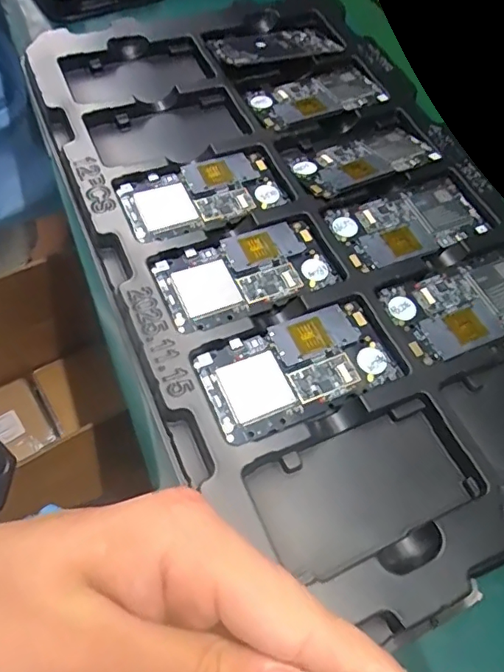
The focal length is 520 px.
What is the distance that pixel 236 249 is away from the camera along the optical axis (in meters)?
0.397

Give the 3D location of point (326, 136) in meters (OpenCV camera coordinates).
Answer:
(0.068, -0.180, 0.468)

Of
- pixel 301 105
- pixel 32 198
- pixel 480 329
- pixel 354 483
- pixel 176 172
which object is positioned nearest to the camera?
pixel 354 483

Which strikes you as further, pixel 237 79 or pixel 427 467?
pixel 237 79

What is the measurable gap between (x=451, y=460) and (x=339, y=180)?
243mm

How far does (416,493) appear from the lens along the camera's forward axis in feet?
1.047

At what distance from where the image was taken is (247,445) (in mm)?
314

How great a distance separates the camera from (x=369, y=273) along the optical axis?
0.394 m

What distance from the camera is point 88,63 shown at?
0.500m

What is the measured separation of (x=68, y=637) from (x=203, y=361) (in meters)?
0.221

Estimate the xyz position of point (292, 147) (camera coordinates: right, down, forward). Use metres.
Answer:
(0.035, -0.166, 0.456)

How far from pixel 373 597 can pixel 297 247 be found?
0.246m

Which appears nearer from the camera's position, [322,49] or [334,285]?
[334,285]

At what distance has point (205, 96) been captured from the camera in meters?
0.490

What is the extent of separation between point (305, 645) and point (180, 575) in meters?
0.040

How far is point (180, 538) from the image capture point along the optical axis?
0.149m

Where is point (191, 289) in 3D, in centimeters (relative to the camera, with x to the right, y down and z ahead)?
(-4.3, -3.3, 37.3)

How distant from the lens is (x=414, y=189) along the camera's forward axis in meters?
0.441

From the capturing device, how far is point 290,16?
556 mm

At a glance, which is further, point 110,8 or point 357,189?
point 110,8

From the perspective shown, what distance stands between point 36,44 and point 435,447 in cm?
50.2

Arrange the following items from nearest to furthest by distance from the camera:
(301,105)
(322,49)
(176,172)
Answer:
(176,172), (301,105), (322,49)

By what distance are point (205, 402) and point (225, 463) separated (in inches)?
1.61
